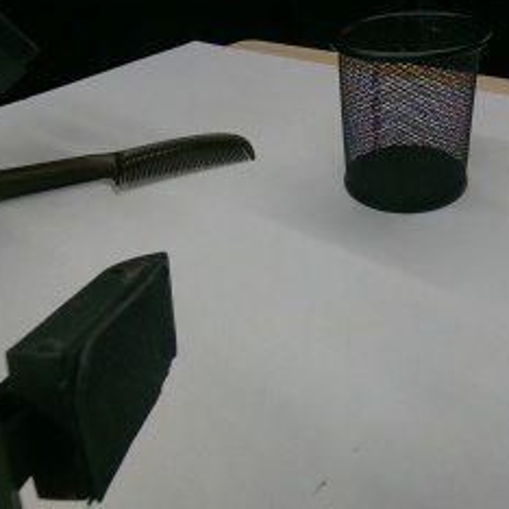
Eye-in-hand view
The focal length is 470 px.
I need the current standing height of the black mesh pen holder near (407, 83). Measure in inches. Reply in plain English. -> I'd say 3.9 inches.
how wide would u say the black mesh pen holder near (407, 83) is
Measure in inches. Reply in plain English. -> 3.0 inches wide.
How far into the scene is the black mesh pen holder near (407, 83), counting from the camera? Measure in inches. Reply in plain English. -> The black mesh pen holder near (407, 83) sits about 9.7 inches away.
